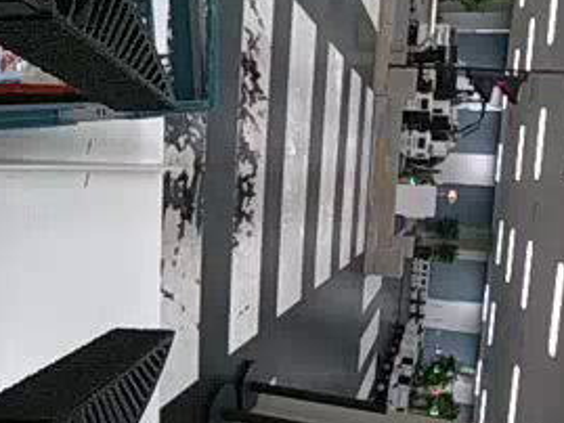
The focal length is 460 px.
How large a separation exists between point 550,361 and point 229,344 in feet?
16.95

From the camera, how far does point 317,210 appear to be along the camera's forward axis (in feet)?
13.47

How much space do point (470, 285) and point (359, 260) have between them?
33.395 feet

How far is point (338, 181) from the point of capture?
15.574ft

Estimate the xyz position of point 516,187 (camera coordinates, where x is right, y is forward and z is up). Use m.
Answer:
(5.474, 10.049, 0.567)

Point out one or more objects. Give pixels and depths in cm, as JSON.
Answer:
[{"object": "crate", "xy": [47, 116], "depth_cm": 30.2}]

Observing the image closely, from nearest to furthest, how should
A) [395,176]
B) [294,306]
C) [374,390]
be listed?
[294,306]
[395,176]
[374,390]

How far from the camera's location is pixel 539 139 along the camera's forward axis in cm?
782.7

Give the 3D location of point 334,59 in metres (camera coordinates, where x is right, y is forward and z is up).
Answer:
(0.495, 4.209, 1.410)

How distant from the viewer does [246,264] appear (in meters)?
2.76

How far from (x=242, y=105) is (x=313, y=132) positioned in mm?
1337

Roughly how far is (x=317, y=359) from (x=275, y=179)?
227.4 cm

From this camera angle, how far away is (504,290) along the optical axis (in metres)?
10.26

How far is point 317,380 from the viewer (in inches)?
178.53

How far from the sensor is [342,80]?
4541mm

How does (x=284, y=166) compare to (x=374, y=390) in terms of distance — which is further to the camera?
(x=374, y=390)

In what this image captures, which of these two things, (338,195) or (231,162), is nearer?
(231,162)

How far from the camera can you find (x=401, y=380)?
945.8cm
